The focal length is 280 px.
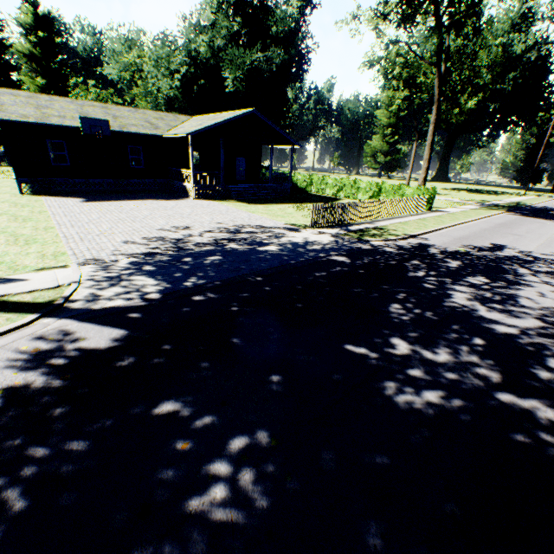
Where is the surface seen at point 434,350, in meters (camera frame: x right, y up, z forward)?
(3.12, -1.45, 5.50)

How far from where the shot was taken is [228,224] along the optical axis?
14.4 m

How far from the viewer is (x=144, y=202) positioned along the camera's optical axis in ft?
61.8

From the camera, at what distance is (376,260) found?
10.4 meters

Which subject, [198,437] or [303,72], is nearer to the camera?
[198,437]

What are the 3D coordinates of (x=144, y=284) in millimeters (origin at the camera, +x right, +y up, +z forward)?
(-3490, -195, 7324)

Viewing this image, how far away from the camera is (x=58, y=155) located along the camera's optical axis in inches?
1050

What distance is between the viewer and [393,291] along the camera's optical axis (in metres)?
7.95

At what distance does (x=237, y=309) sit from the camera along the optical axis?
6461 millimetres

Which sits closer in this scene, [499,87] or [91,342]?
[91,342]

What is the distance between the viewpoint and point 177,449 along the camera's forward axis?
3330 millimetres

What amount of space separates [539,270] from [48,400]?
14.9m

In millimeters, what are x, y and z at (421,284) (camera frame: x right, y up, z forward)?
(4474, -227, 8547)

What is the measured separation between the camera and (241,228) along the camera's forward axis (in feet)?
45.1

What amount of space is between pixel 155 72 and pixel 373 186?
103 ft

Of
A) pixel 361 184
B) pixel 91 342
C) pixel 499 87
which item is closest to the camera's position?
pixel 91 342

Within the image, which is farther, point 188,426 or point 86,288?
point 86,288

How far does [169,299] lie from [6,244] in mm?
7572

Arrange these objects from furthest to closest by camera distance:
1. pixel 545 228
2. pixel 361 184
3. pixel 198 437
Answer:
1. pixel 361 184
2. pixel 545 228
3. pixel 198 437

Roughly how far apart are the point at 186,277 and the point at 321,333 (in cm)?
425

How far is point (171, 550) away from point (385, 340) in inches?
183

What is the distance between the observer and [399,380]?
15.3 ft

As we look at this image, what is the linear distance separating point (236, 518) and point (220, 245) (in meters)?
9.22
